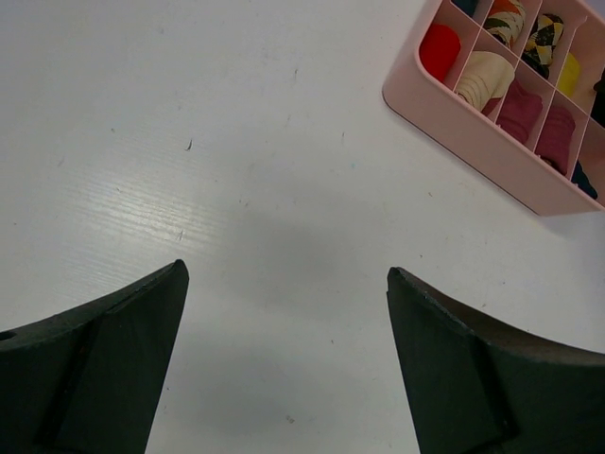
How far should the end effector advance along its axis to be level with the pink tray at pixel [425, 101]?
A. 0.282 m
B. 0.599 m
A
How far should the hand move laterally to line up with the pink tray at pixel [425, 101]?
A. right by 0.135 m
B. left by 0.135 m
A
